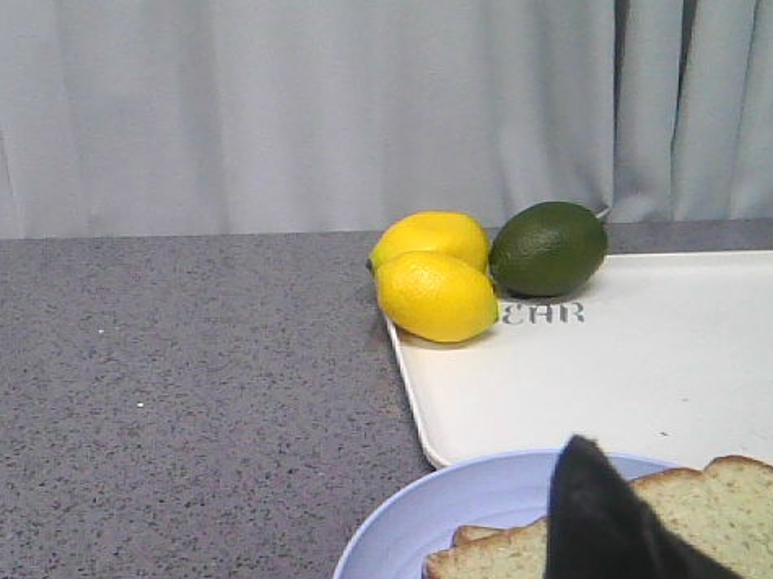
If this photo were rotated a quarter turn anticlockwise, which part would the lime end up in, top or bottom?
Top
Measuring sideways from the lime, which edge of the frame, right or left, could a ruler reach in the shortest distance?
Right
